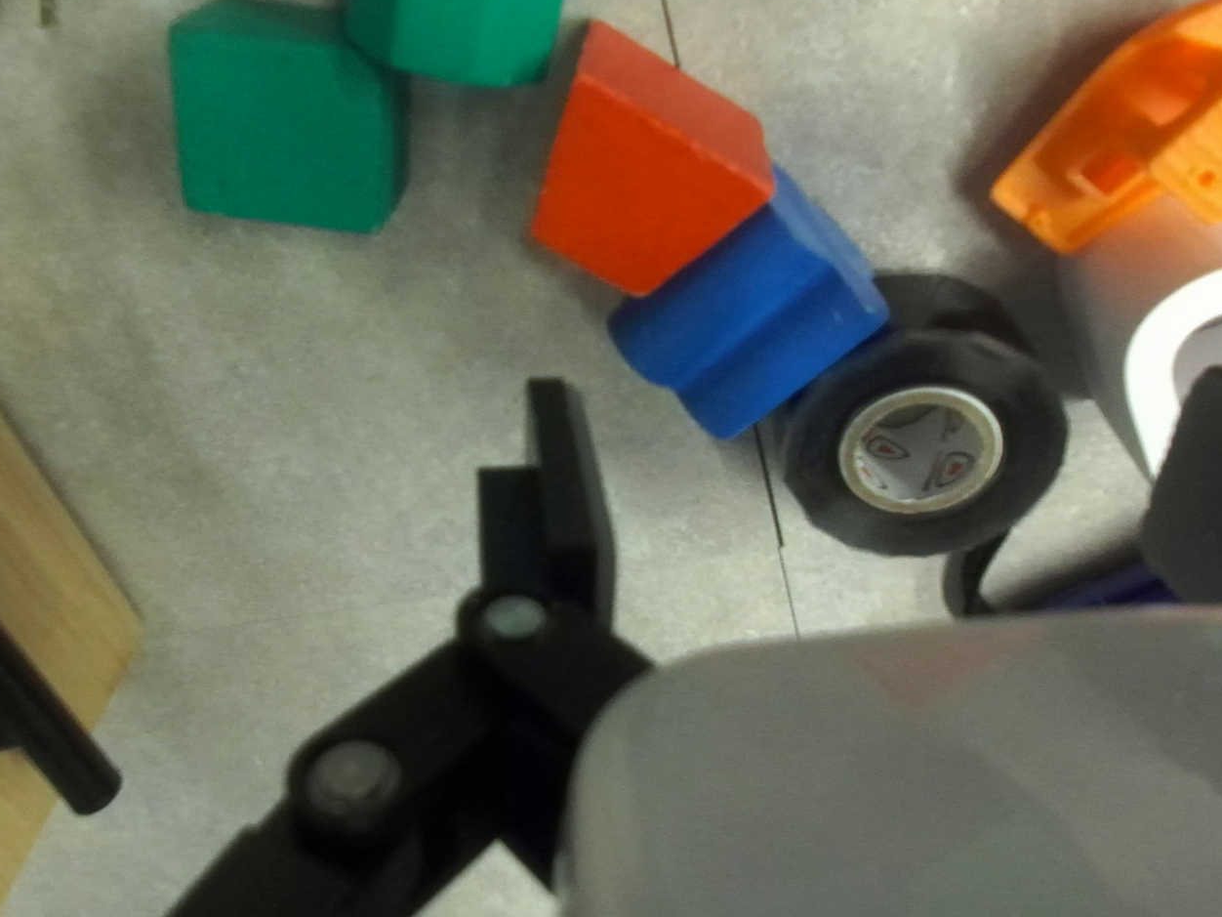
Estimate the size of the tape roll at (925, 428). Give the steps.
True size ≈ 5.7 cm
Edge pixels: (854, 545), (1008, 317)
Apparent size = √((1008 - 854)² + (545 - 317)²) = 275 px
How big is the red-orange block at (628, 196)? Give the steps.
True size ≈ 4.1 cm
Edge pixels: (586, 268), (698, 81)
Apparent size = √((698 - 586)² + (268 - 81)²) = 218 px
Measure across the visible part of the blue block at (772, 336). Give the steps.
True size ≈ 3.3 cm
Edge pixels: (700, 257), (811, 380)
Apparent size = √((811 - 700)² + (380 - 257)²) = 166 px
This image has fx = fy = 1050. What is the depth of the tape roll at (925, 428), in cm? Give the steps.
Depth = focal length · true size / apparent size = 1050 · 5.7 / 275 = 21.8 cm
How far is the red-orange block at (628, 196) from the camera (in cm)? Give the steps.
Depth = focal length · true size / apparent size = 1050 · 4.1 / 218 = 19.7 cm
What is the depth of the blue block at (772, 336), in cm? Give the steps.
Depth = focal length · true size / apparent size = 1050 · 3.3 / 166 = 20.9 cm
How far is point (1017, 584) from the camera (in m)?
0.27
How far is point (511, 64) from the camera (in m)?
0.18
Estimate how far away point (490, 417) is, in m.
0.26
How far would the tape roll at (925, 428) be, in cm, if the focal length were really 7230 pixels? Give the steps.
Depth = focal length · true size / apparent size = 7230 · 5.7 / 275 = 149.9 cm
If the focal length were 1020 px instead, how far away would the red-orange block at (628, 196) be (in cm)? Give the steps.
Depth = focal length · true size / apparent size = 1020 · 4.1 / 218 = 19.2 cm
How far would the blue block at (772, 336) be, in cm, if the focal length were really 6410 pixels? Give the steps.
Depth = focal length · true size / apparent size = 6410 · 3.3 / 166 = 127.4 cm
